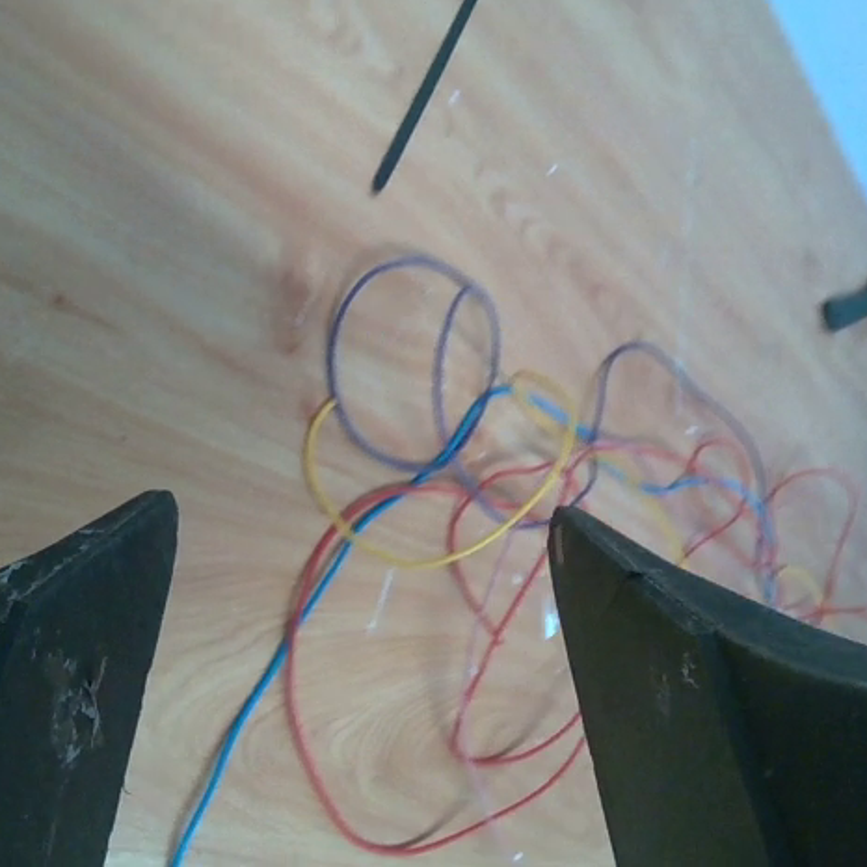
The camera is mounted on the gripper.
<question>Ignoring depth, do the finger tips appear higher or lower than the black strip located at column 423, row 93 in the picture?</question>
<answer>lower</answer>
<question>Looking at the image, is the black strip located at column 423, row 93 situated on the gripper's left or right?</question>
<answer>right</answer>
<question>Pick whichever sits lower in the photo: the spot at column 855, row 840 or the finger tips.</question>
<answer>the spot at column 855, row 840</answer>
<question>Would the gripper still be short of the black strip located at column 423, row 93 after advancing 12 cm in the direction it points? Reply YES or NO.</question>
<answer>YES</answer>
